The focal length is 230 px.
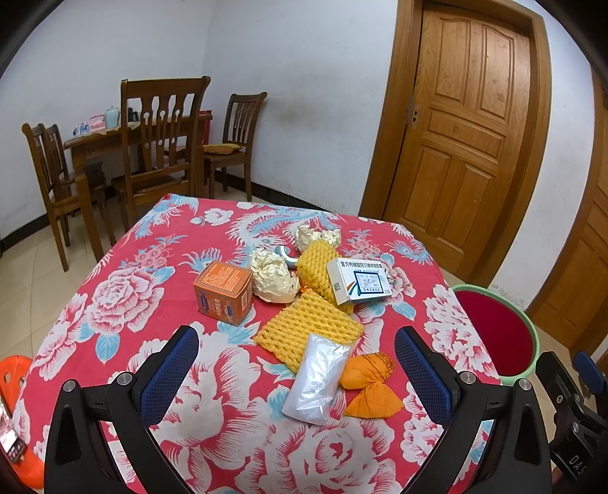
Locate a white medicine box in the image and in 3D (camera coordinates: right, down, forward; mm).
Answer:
[358,281], at (67, 23, 256)

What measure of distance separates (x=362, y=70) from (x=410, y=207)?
1.000m

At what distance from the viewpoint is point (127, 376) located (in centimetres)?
6.1

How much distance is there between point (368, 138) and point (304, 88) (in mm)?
609

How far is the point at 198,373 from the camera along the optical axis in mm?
180

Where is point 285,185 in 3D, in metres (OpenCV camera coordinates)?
(-0.108, -0.592, 1.793)

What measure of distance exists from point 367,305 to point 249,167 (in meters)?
1.740

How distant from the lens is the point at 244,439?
0.140 metres

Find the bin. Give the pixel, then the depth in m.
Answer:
(493, 335), 0.382 m

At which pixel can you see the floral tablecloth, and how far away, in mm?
(125, 304), 221 mm

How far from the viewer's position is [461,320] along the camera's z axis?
0.900 ft

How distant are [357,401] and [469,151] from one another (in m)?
1.580

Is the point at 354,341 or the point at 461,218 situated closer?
the point at 354,341

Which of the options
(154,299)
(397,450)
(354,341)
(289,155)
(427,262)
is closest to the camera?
(397,450)

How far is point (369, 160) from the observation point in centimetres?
131.1

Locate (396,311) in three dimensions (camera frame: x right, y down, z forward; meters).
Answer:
(0.128, 0.067, 0.283)

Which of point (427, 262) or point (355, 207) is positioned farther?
point (355, 207)

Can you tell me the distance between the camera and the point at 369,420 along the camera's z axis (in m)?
0.164

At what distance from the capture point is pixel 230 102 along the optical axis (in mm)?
1634

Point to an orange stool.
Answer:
(15,383)

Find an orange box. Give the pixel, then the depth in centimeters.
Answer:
[222,292], 21.0 centimeters

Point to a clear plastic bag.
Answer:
(319, 376)

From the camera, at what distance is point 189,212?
16.92 inches
